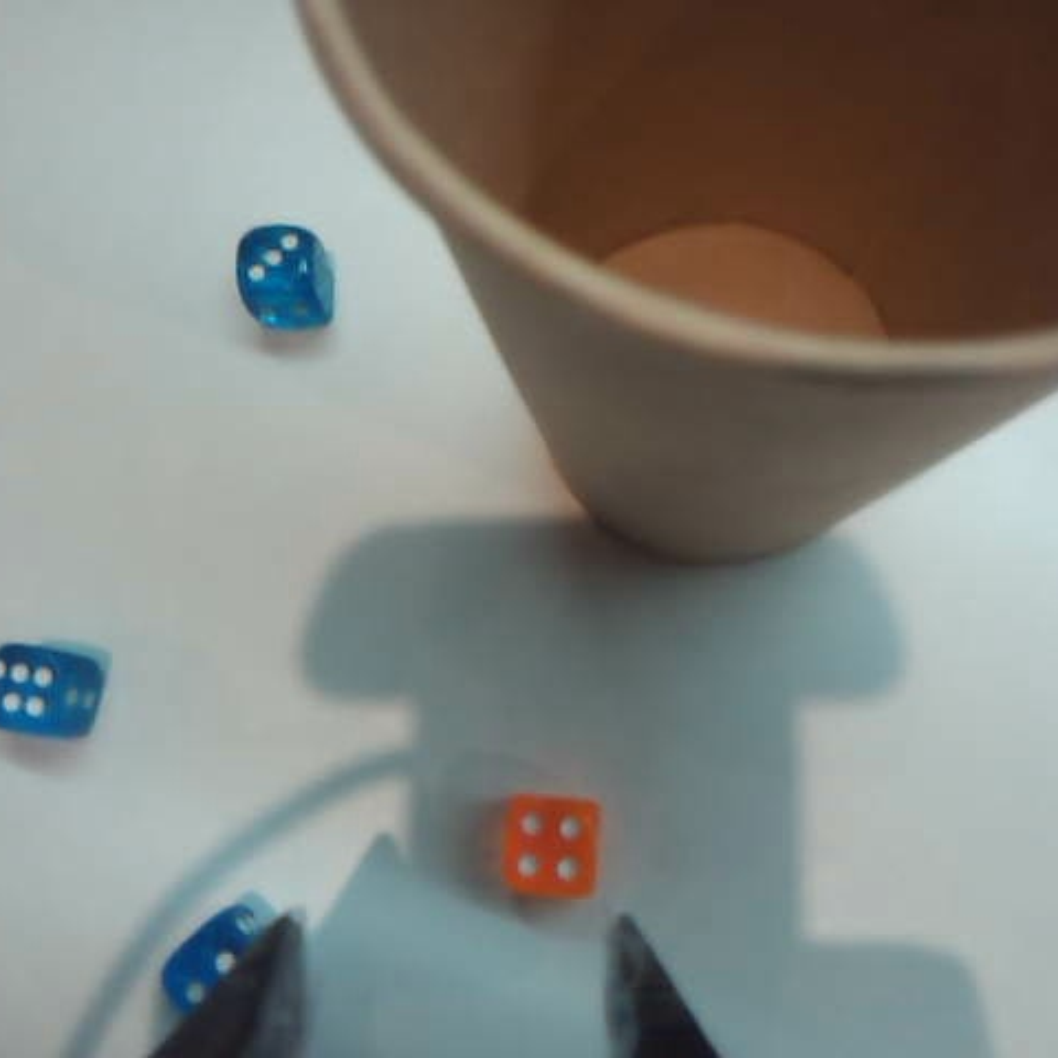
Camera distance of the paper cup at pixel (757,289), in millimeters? 150 millimeters
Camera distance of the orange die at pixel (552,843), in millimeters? 125 millimeters
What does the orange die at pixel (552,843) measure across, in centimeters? 1.2 centimeters
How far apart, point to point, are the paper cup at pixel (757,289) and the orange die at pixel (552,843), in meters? 0.085 meters
